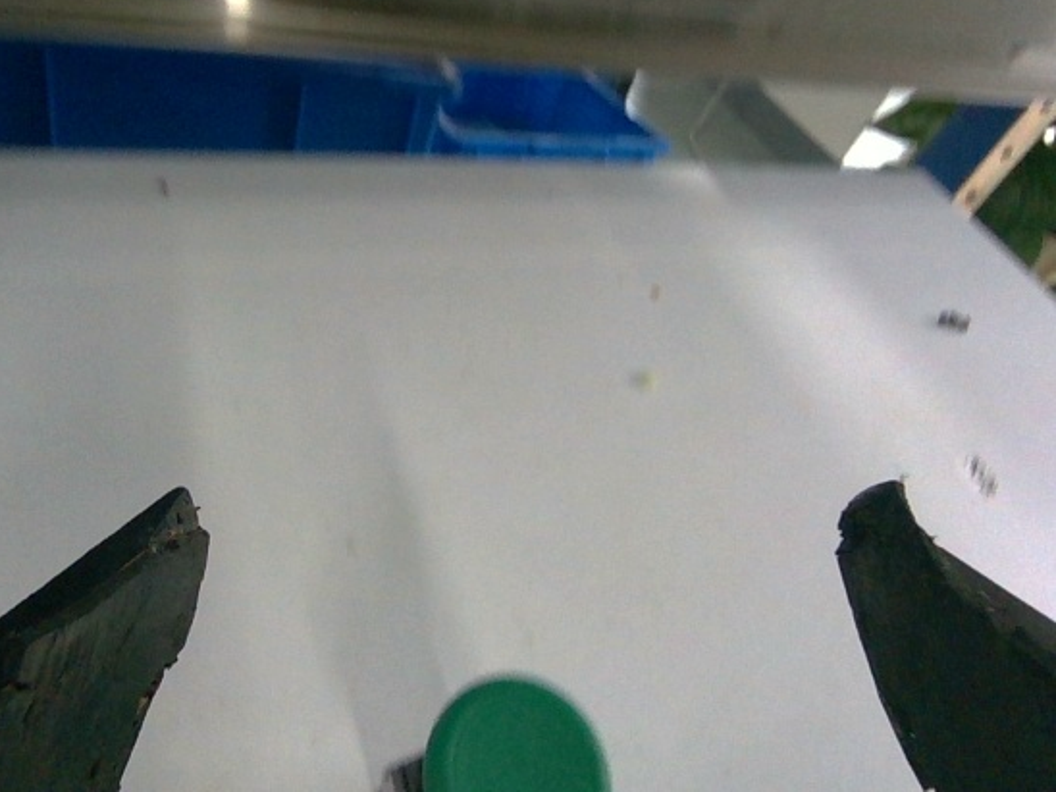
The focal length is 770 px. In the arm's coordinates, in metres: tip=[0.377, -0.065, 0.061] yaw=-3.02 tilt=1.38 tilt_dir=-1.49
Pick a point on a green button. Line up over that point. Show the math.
Green button: pixel (517, 744)
Spot straight below the gripper: (420, 758)
Gap right in the picture ≈ 0.021 m
Gap up in the picture ≈ 0.005 m
Picture right, in the arm's axes = (cos(yaw), sin(yaw)) = (cos(-3.02), sin(-3.02)) = (-0.993, -0.121)
Picture up, in the arm's axes = (-sin(yaw), cos(yaw)) = (0.121, -0.993)
Move = gap right × picture right + gap up × picture up = 0.021 × (-0.993, -0.121) + 0.005 × (0.121, -0.993) = (-0.020, -0.008) m
New position = tip + move = (0.377, -0.065) + (-0.020, -0.008) = (0.357, -0.073) m
Length of the move = √((-0.020)² + (-0.008)²) = 0.022 m
Lined up before moving (within 0.02 m)? 0.022 ≥ 0.02, so no
